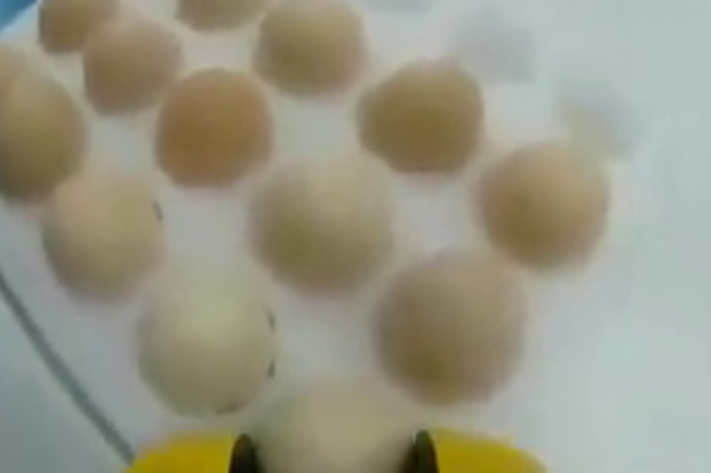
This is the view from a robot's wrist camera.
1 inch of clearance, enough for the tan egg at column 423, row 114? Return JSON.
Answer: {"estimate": false}
